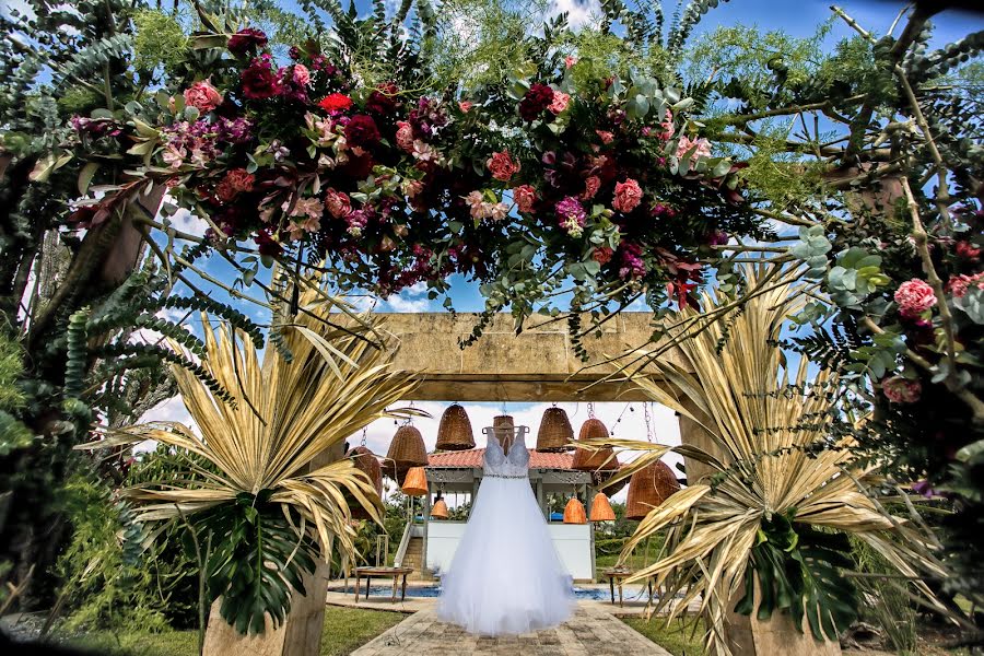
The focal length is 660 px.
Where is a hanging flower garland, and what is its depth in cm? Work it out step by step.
Pixel: (445, 176)
Edges: (79, 127), (751, 214)
Span in pixels = √((751 − 79)² + (214 − 127)²) = 678 px
Real span ≈ 190.3 cm
Depth = focal length × real span / span in pixels = 660 × 190.3 / 678 = 185.2 cm
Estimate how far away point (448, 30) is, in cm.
189.8
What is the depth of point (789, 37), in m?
1.837
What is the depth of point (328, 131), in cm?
180.8
